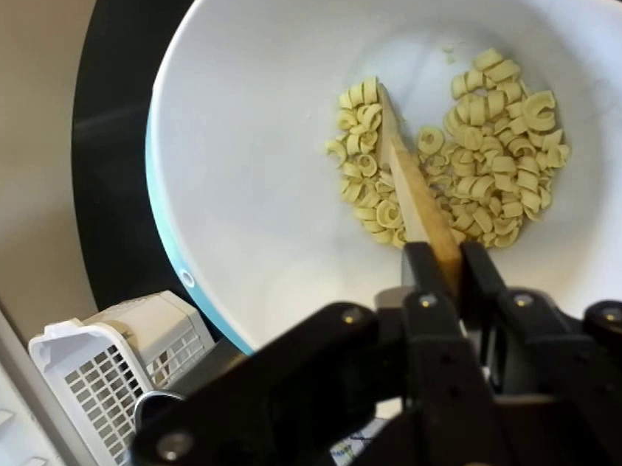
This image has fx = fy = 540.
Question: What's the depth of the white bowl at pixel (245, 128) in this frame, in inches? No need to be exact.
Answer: 14 inches

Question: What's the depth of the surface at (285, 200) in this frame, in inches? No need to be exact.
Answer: 16 inches

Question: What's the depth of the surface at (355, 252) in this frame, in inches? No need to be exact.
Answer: 17 inches

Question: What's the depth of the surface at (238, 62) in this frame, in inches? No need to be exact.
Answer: 13 inches

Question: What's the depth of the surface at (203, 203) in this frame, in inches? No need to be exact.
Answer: 14 inches

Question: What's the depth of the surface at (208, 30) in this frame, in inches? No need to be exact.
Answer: 12 inches

